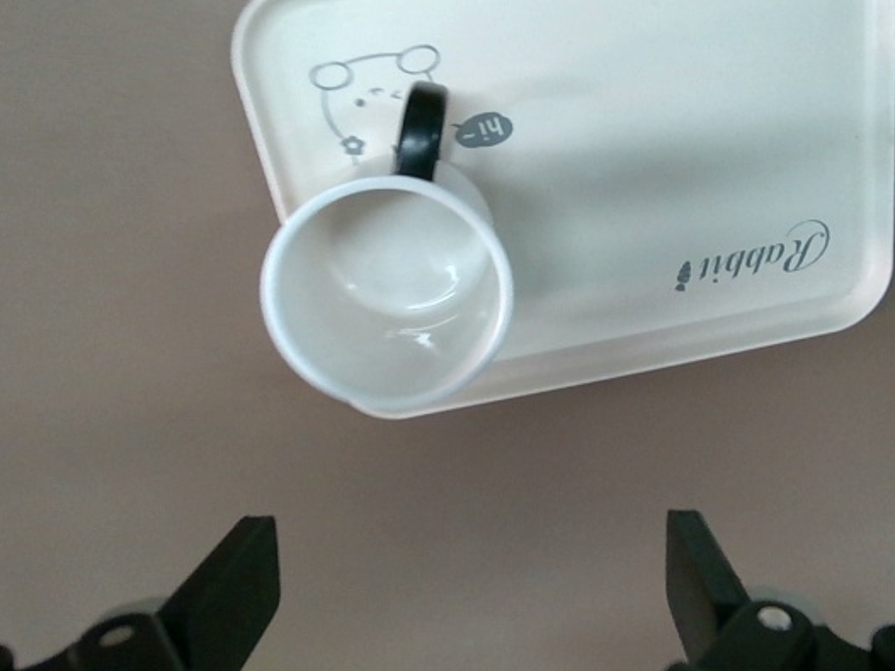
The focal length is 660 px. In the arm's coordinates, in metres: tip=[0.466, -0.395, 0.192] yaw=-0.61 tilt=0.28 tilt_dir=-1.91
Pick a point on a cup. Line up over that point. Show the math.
Cup: pixel (385, 286)
Spot straight below the gripper: (467, 274)
Error right in the image ≈ -0.043 m
Error up in the image ≈ -0.005 m
Image right, in the arm's axes = (cos(yaw), sin(yaw)) = (cos(-0.61), sin(-0.61)) = (0.820, -0.573)
Image up, in the arm's axes = (-sin(yaw), cos(yaw)) = (0.573, 0.820)
Move = error right * image right + error up * image up = -0.043 * (0.820, -0.573) + (-0.005) * (0.573, 0.820) = (-0.038, 0.021) m
Target = tip + move = (0.466, -0.395) + (-0.038, 0.021) = (0.428, -0.374) m
Length of the move = sqrt((-0.038)^2 + 0.021^2) = 0.043 m
Lined up before moving (within 0.02 m)? 0.043 >= 0.02, so no
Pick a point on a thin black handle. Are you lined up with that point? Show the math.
Thin black handle: pixel (427, 101)
Spot straight below the gripper: (467, 274)
Error right in the image ≈ -0.012 m
Error up in the image ≈ 0.092 m
Image right, in the arm's axes = (cos(yaw), sin(yaw)) = (cos(-0.61), sin(-0.61)) = (0.820, -0.573)
Image up, in the arm's axes = (-sin(yaw), cos(yaw)) = (0.573, 0.820)
Move = error right * image right + error up * image up = -0.012 * (0.820, -0.573) + 0.092 * (0.573, 0.820) = (0.043, 0.082) m
Target = tip + move = (0.466, -0.395) + (0.043, 0.082) = (0.509, -0.313) m
Length of the move = sqrt(0.043^2 + 0.082^2) = 0.093 m
Lined up (within 0.02 m)? 0.093 >= 0.02, so no
